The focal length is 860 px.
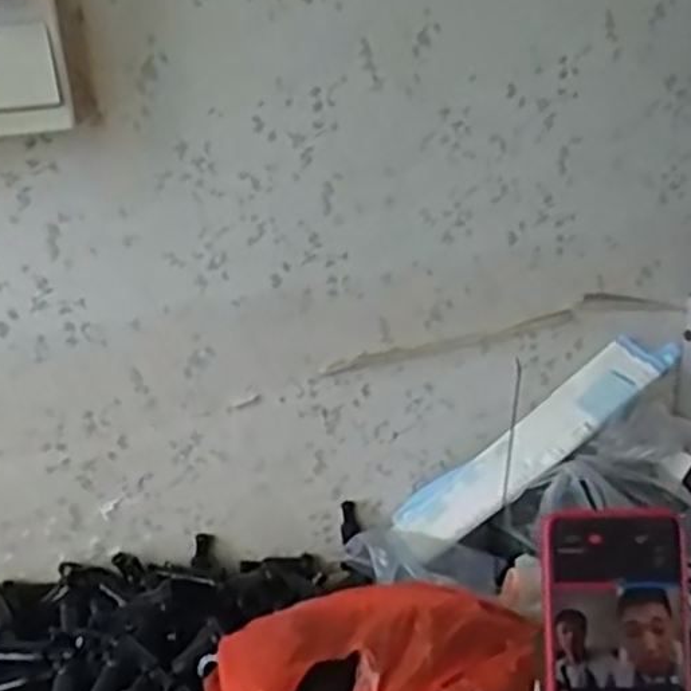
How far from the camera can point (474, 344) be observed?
825 millimetres

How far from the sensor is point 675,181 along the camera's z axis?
34.06 inches

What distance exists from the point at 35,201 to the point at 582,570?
469mm

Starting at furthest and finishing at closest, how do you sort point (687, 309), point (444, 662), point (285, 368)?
point (687, 309) > point (285, 368) > point (444, 662)

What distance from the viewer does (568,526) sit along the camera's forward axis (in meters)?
0.484

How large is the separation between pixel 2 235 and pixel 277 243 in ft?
0.720

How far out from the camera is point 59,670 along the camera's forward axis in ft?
1.962

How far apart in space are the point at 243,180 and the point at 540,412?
0.365 meters

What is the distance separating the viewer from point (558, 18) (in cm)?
78.3

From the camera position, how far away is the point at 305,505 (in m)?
0.807

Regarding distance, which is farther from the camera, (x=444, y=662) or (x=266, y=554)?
(x=266, y=554)

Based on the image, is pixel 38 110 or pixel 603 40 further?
pixel 603 40

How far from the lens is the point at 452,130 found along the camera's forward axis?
30.14 inches

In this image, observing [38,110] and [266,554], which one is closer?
[38,110]

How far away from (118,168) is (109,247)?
0.061 metres

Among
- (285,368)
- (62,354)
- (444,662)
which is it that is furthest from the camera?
(285,368)

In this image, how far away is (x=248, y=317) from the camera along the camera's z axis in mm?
738

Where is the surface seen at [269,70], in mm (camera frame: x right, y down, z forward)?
(-61, -212, 690)

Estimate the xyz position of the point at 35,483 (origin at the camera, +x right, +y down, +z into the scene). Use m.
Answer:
(-0.264, 0.118, 0.706)

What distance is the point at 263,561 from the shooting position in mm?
795

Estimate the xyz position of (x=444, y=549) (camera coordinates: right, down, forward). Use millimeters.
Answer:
(92, 191, 787)

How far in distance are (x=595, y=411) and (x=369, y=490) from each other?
227 mm

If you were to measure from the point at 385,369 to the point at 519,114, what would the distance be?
252mm
